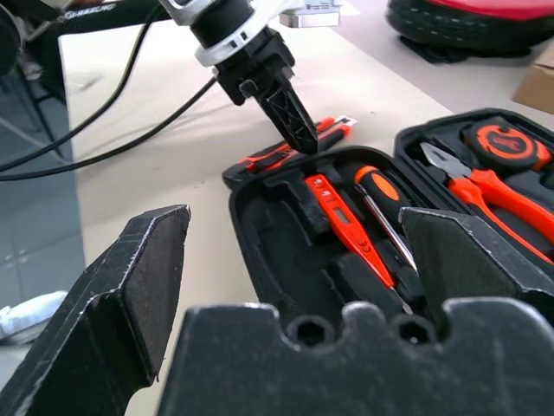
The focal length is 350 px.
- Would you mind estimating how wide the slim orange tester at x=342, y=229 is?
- 19 mm
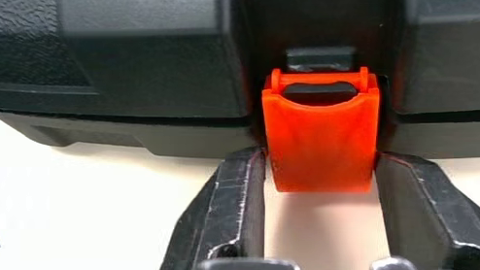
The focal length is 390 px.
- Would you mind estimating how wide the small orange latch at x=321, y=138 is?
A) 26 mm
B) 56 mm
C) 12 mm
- A
